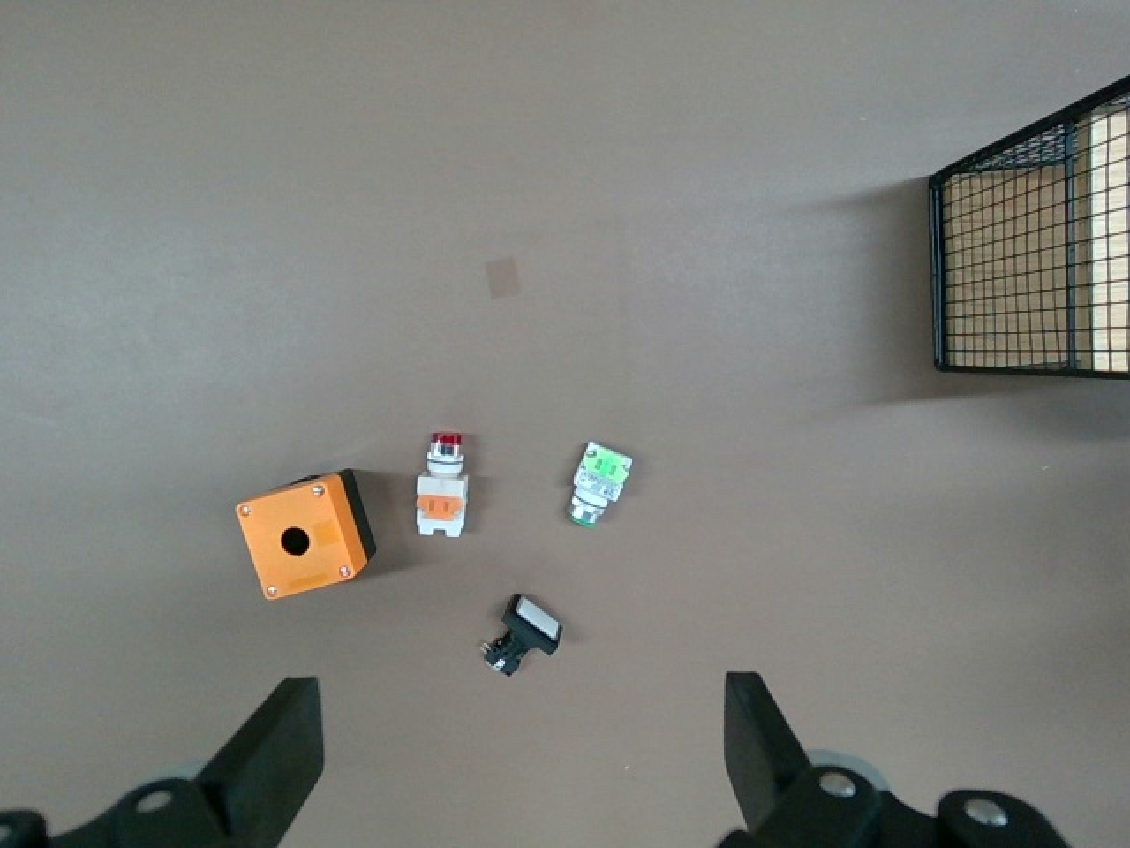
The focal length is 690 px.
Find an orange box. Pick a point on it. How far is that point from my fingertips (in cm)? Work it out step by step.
Where the fingertips would meet: at (527, 690), depth ≈ 16.4 cm
Orange box: at (308, 534), depth ≈ 51.7 cm
Forward = object depth - fingertip depth = 51.7 - 16.4 = 35.3 cm
Right of the fingertips ≈ -18.9 cm
Down from the fingertips ≈ 1.5 cm
Total distance = sqrt(forward^2 + right^2 + down^2) = sqrt(35.3^2 + (-18.9)^2 + 1.5^2) = 40.1 cm
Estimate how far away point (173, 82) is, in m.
0.529
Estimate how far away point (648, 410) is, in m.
0.561
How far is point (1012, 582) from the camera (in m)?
0.579
